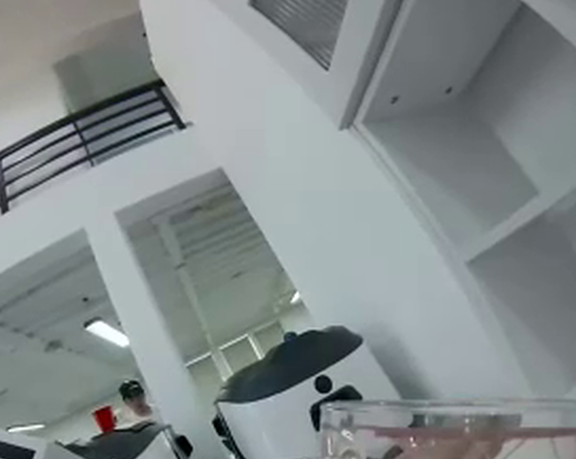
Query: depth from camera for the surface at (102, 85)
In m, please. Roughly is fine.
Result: 3.0 m
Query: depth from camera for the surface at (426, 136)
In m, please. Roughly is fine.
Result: 0.5 m
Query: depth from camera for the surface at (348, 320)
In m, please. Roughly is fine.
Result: 1.4 m
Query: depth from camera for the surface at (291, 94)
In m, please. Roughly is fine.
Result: 1.0 m
